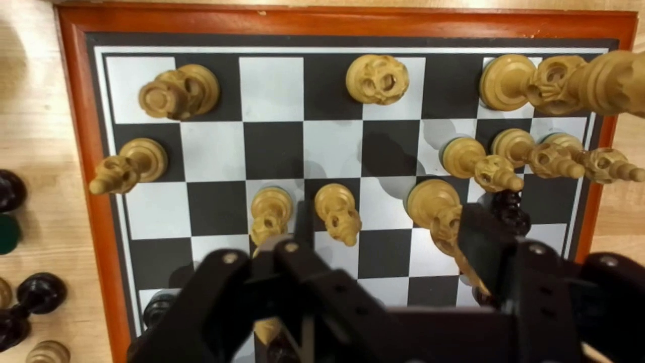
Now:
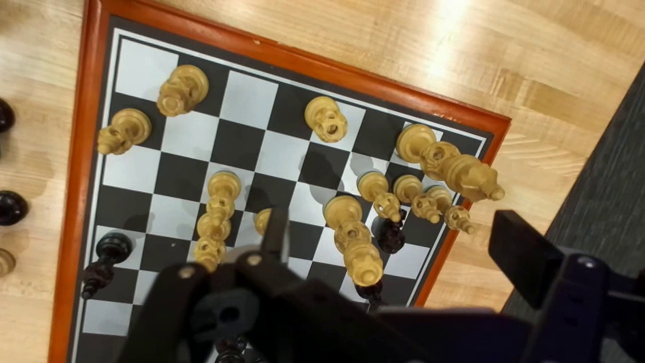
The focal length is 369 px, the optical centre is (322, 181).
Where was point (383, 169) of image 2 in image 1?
[471, 130]
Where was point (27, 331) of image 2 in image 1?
out of view
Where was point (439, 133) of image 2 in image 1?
[537, 59]
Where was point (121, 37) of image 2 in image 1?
[104, 56]
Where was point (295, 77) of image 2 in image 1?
[322, 43]
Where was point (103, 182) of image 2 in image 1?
[131, 237]
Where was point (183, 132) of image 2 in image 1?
[205, 152]
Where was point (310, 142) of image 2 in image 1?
[364, 121]
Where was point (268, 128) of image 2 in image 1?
[305, 118]
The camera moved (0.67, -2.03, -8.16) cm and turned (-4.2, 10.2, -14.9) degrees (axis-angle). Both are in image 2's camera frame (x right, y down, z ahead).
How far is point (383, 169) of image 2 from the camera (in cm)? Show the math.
Match in image 1: (471, 130)
Lens distortion: small
Without the rotation = (471, 130) rotated by (4.2, -10.2, 14.9) degrees = (412, 136)
Disparity in y = 136 − 169 = -33 px
Pixels from centre = 136 − 181 = -45 px
Depth = (focal length × move down − pixels from centre × move ahead) ÷ disparity = (369 × (-2.03) − (-45) × (-8.16)) ÷ (-33) = (-749.07 − 367.2) ÷ (-33) = -1116.27 ÷ (-33) = 33.8 cm
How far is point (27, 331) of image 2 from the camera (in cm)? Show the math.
Match in image 1: out of view, so can't triangulate
Estimated depth ≈ 37.0 cm
